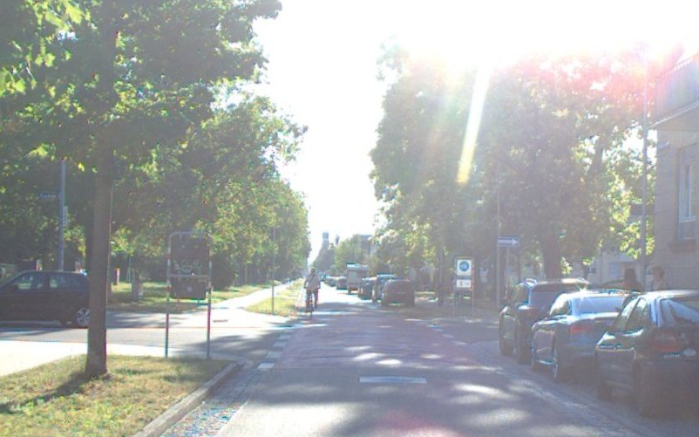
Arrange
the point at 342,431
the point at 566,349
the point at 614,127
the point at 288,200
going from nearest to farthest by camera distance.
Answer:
the point at 342,431 < the point at 566,349 < the point at 614,127 < the point at 288,200

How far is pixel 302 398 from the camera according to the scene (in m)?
17.8

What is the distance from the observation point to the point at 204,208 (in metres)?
68.2

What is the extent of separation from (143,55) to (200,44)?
4.68 feet

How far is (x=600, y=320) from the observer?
821 inches

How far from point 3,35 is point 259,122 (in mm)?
51389

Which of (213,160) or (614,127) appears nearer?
(614,127)

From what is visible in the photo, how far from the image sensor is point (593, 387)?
2017 cm

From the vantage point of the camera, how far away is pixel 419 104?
186 ft

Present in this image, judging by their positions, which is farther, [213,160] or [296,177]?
[296,177]

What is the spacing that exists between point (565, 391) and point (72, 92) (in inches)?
309

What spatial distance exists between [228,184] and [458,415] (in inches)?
2227

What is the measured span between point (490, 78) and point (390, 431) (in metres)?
43.7

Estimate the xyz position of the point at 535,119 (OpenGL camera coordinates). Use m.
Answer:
(7.36, 3.73, -55.46)

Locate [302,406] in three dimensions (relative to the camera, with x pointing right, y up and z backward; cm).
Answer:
(-54, -209, -1638)

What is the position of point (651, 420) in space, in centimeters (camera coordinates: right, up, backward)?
(337, -215, -1545)

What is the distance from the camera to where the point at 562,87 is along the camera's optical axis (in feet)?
183

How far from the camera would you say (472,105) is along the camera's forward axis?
55326 mm

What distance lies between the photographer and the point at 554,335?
2099 centimetres

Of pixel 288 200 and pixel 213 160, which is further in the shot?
pixel 288 200

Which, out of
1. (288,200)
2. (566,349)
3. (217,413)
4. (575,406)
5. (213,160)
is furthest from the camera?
(288,200)

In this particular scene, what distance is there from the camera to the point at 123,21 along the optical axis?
58.3 ft

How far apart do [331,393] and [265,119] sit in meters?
53.3
